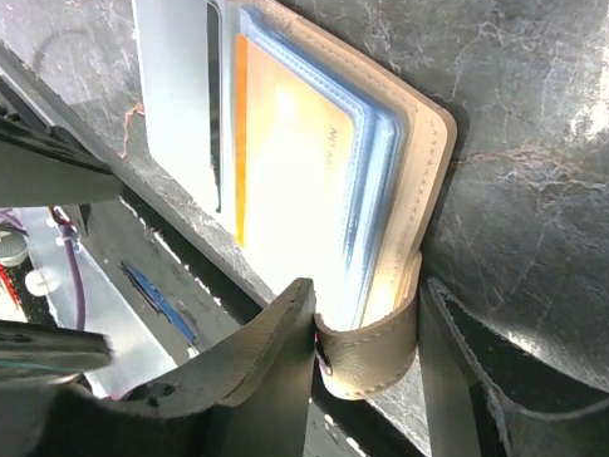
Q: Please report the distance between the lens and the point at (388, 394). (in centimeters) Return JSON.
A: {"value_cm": 19.0}
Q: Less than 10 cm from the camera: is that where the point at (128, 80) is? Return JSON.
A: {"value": false}
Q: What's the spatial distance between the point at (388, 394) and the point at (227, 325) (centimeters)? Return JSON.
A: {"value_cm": 12.6}
